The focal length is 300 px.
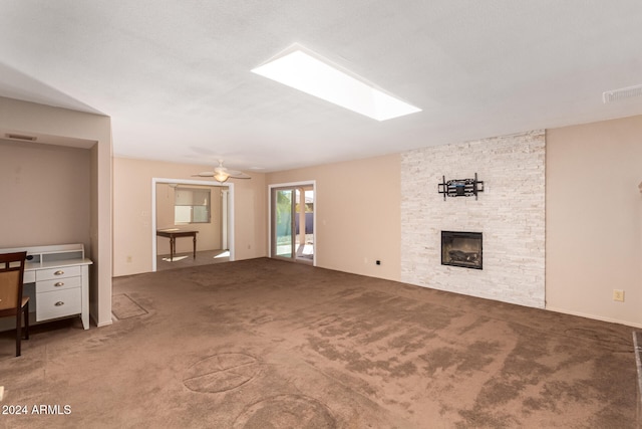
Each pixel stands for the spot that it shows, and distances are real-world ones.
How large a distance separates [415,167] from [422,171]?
0.16 metres

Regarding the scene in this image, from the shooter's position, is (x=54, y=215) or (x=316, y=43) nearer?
(x=316, y=43)

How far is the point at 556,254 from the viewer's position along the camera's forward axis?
165 inches

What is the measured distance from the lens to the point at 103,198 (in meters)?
3.66

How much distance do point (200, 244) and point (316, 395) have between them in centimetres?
914

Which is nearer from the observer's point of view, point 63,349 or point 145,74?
point 145,74

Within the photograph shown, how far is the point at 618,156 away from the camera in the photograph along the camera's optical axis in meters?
3.75

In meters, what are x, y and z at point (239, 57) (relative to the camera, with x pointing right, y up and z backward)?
(-0.60, 1.15, -2.25)

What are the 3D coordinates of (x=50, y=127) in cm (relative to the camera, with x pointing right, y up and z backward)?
(-294, 95, -332)

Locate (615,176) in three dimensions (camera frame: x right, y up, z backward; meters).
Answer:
(3.63, 0.47, -3.76)

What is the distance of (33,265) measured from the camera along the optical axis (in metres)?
3.41

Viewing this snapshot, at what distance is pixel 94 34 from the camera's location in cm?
195

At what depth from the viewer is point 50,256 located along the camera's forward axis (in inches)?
149

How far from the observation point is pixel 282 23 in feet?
6.01

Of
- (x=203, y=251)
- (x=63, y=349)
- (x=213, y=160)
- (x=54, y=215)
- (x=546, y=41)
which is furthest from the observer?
(x=203, y=251)

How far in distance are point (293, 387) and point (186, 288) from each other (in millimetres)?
3739

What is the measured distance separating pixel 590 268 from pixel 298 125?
4.22 m

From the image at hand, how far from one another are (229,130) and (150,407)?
3.31 metres

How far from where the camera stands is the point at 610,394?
90.4 inches

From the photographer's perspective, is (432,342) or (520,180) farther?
(520,180)

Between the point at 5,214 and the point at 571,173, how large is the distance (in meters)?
7.15

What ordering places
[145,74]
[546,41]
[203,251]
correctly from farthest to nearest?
[203,251], [145,74], [546,41]

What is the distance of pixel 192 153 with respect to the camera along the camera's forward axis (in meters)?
5.98
